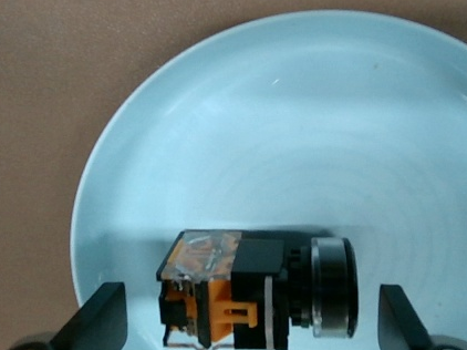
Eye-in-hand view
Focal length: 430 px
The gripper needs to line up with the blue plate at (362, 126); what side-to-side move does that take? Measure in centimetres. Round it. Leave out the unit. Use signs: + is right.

+4

